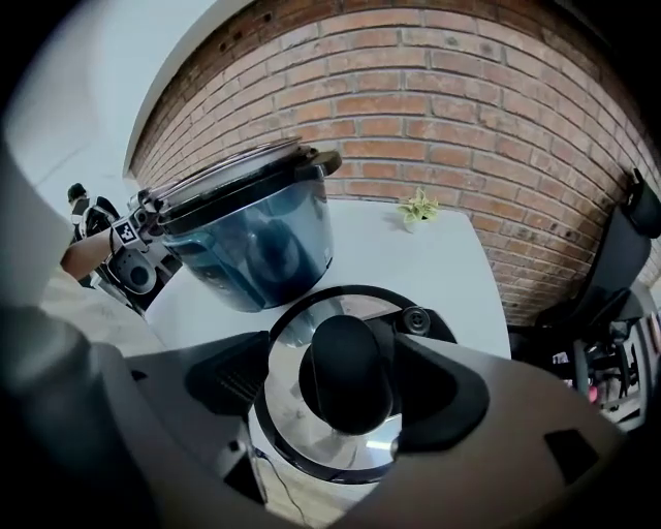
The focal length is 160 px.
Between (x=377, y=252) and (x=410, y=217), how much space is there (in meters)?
0.101

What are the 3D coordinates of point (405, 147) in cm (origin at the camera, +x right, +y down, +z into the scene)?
(19.1, -29.3, 32.7)

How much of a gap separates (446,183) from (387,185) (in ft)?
0.551

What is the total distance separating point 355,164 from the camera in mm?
406

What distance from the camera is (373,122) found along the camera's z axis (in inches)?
12.11

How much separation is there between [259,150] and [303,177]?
0.050 meters

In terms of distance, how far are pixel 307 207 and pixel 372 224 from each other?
238 mm

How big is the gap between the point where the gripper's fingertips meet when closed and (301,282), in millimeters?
123

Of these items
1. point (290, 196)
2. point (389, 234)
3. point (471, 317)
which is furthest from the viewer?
point (389, 234)

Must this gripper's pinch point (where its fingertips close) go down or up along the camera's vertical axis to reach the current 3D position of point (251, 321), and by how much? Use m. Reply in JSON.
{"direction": "down", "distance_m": 0.053}

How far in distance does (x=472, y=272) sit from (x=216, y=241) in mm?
393

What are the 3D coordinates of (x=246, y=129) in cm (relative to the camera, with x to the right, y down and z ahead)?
(-29.8, -46.3, 41.3)

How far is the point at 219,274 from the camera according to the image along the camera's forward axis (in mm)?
149

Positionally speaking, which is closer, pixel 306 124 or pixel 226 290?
pixel 226 290

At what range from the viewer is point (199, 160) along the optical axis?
0.570m

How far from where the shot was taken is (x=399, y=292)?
0.237 m

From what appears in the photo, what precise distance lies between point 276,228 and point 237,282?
3.06 inches

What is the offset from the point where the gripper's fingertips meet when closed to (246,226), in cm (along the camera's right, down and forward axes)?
(-7.3, -8.5, 2.8)

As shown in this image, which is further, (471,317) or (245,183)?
(471,317)

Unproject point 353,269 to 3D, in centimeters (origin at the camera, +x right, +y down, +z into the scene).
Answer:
(4.2, 1.5, 28.5)

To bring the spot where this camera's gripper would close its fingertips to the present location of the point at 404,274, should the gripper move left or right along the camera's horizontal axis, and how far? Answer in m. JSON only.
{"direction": "right", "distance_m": 0.136}

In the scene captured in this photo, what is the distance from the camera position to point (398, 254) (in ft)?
0.964

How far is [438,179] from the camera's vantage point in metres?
0.349

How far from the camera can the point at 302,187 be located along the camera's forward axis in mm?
160

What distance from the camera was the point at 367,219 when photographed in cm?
39.3

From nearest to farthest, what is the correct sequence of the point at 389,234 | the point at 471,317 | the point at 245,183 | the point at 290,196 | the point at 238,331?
the point at 245,183 < the point at 290,196 < the point at 471,317 < the point at 238,331 < the point at 389,234
